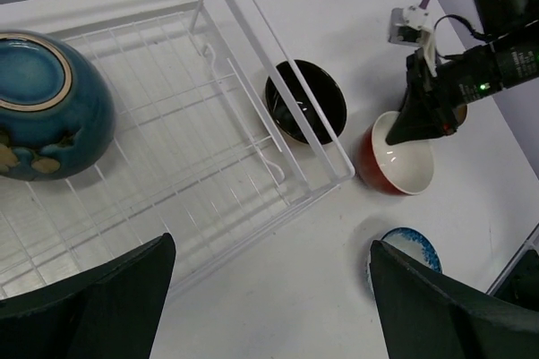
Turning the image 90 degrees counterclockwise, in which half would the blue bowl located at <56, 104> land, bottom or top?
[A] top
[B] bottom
[B] bottom
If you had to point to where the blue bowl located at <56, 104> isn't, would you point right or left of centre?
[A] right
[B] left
[A] right
